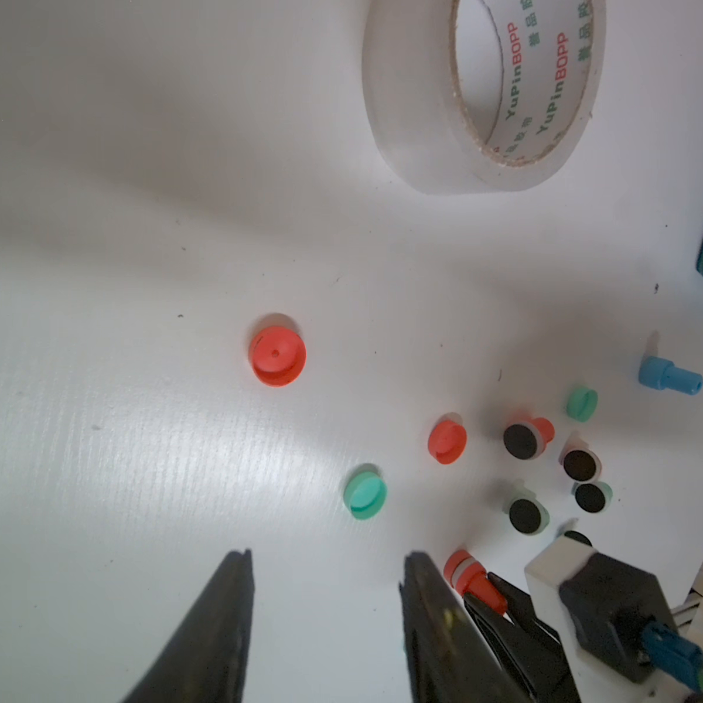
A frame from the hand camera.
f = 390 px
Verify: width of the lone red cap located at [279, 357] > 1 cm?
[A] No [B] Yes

B

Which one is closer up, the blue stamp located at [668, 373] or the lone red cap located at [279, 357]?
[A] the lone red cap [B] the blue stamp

A

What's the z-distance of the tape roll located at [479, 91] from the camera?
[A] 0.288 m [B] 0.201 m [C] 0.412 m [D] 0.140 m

B

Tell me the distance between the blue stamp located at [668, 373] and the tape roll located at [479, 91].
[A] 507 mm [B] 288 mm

B

